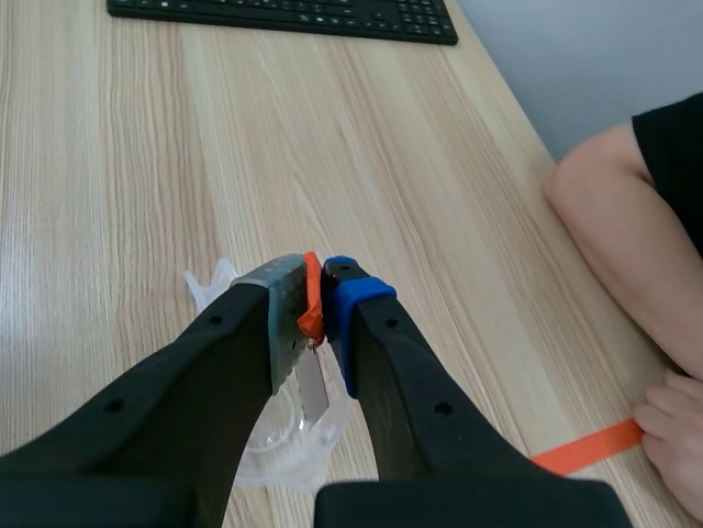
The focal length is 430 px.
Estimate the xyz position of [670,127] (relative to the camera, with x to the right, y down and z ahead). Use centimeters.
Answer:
(27.6, -11.9, 37.5)

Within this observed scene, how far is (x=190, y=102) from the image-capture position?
408mm

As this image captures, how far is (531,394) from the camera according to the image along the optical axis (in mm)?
353

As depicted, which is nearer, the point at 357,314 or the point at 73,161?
the point at 357,314

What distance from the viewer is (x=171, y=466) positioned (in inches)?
2.69

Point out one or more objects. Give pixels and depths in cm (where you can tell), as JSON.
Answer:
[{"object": "beaker", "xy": [288, 441]}, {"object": "sheet", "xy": [313, 387]}, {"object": "forearm", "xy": [626, 220], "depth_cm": 38.9}]

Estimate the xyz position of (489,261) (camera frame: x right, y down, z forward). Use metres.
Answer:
(0.125, -0.001, 0.410)

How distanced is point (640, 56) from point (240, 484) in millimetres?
702

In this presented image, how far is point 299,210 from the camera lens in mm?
381

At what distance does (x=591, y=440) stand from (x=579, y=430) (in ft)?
0.040

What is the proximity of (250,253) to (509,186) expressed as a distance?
28.8 centimetres

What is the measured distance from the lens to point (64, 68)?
0.387 m

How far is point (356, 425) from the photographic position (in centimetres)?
30.6

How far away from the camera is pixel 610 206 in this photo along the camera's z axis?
1.305ft

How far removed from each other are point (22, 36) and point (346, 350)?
18.78 inches

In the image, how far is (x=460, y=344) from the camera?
1.178ft

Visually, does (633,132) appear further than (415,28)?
No

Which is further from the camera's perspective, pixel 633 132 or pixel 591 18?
pixel 591 18
